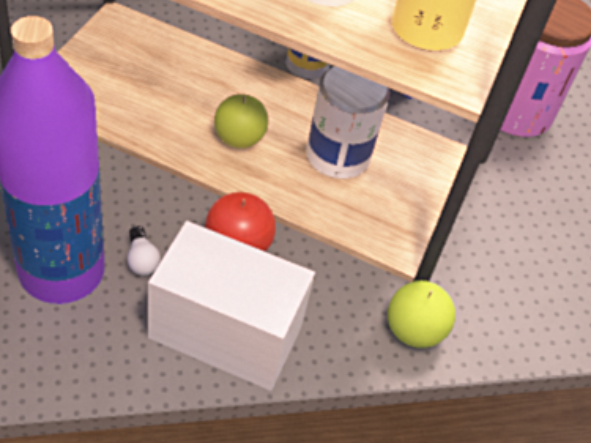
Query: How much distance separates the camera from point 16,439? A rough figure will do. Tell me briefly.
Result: Depth: 67 inches.
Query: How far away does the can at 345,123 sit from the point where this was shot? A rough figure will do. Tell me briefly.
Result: 38 inches from the camera.
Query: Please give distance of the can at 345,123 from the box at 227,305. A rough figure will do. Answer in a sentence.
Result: I'd say 10 inches.
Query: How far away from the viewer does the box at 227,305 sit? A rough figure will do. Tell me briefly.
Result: Somewhere near 32 inches.
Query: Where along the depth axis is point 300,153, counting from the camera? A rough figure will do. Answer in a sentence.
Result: It's roughly 41 inches from the lens.
